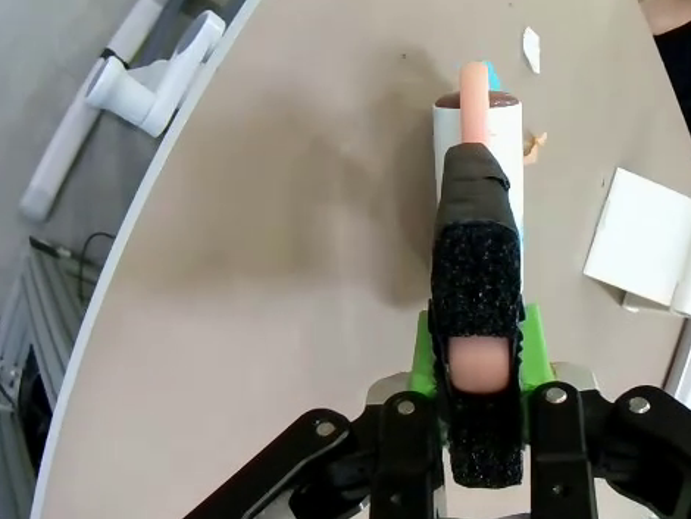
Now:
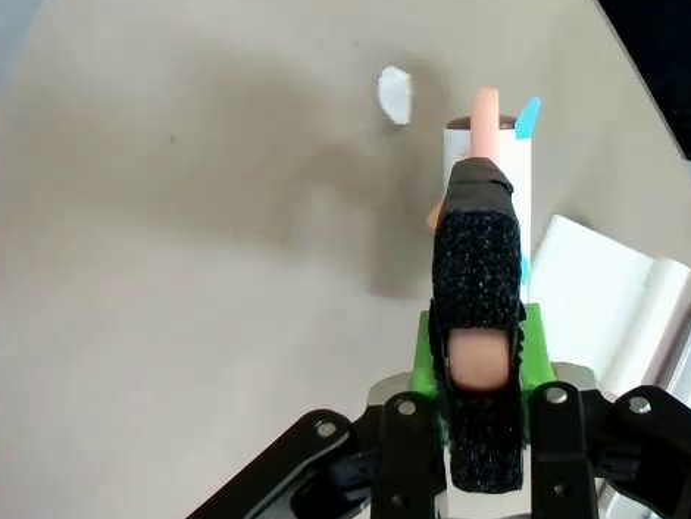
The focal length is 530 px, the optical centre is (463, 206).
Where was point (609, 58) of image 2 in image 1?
[650, 36]
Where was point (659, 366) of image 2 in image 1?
[681, 331]
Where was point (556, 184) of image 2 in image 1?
[623, 135]
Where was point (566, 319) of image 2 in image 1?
[642, 248]
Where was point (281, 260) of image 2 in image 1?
hidden
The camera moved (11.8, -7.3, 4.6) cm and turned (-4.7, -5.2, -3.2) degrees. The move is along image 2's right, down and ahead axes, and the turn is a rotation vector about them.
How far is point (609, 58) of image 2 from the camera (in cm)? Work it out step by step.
In image 1: (650, 36)
Lens distortion: too large to triangulate
Depth by eye ~ 39.2 cm
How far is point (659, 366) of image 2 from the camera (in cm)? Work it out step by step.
In image 1: (681, 331)
Lens distortion: too large to triangulate
Depth by eye ~ 68.7 cm
